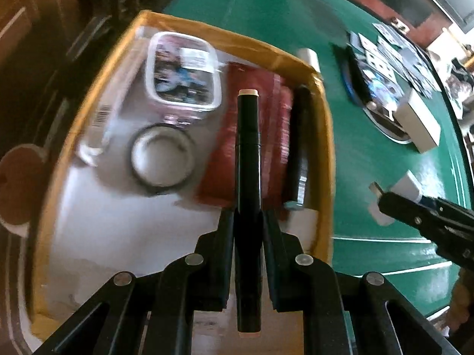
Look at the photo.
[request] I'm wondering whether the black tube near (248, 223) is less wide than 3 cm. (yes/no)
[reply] yes
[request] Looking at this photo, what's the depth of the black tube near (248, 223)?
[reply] Somewhere near 11.5 cm.
